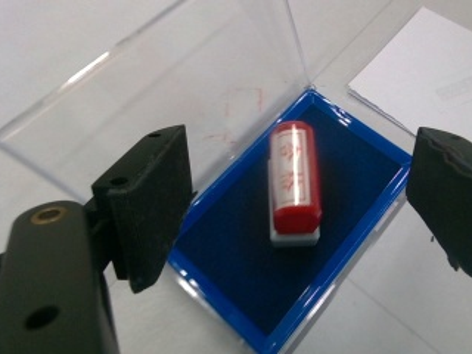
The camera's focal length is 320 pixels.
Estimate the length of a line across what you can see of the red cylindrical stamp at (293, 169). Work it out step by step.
Actual size ≈ 5.2 cm
Edges: (290, 121), (298, 233)
Size in the image = √((298 − 290)² + (233 − 121)²) = 112 px
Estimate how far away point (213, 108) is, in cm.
21.8
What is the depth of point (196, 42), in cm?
24.3
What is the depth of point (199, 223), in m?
0.17
